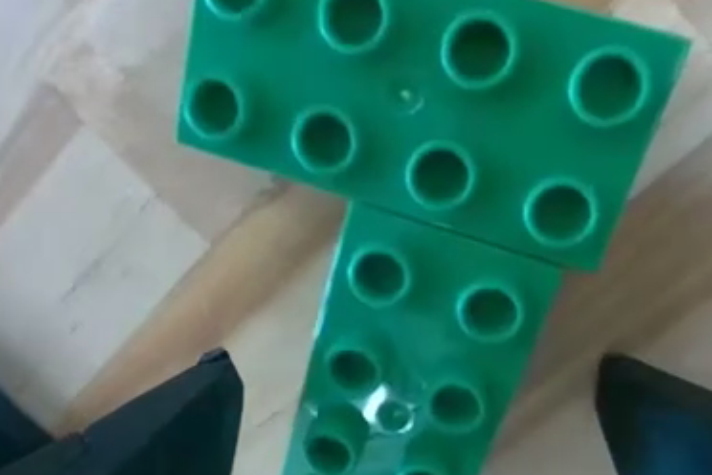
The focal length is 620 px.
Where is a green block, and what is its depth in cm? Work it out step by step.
Location: (454, 100)
Edges: (192, 35), (642, 157)
Size in the image = √((642 − 192)² + (157 − 35)²) = 466 px
Real size ≈ 5.9 cm
Distance = focal length × real size ÷ size in the image = 620 × 5.9 ÷ 466 = 7.8 cm
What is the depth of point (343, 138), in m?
0.082
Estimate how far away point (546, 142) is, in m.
0.077
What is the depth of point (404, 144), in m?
0.080
